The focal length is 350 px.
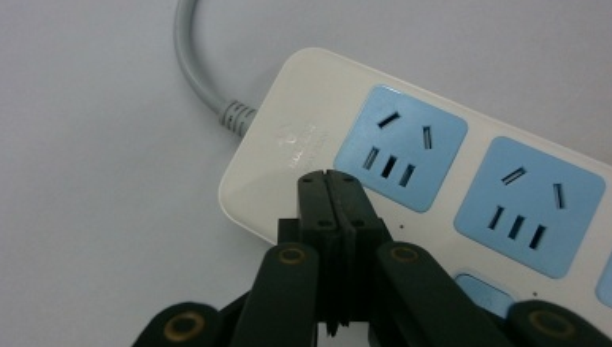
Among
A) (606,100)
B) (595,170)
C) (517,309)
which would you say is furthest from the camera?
(606,100)

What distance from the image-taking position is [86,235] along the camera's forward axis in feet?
0.52

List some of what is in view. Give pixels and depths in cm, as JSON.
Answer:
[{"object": "power strip", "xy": [438, 176], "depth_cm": 11.6}]

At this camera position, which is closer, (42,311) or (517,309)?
(517,309)

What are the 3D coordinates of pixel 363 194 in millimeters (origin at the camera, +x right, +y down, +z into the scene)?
(15, 5, 89)

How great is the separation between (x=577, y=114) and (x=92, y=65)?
0.22 m

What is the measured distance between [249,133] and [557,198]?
104 mm

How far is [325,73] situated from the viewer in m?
0.13

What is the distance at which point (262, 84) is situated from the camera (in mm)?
160

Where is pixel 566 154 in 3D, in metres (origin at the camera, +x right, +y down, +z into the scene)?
(0.084, -0.006, 0.112)

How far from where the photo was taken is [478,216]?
112 mm

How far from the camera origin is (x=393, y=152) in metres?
0.12

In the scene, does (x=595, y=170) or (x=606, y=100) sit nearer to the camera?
(x=595, y=170)

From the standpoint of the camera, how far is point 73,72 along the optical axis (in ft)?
0.57

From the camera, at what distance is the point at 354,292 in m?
0.08

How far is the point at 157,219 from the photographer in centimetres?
15.4

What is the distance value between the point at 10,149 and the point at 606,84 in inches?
10.81

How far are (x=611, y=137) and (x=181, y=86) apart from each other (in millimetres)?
184
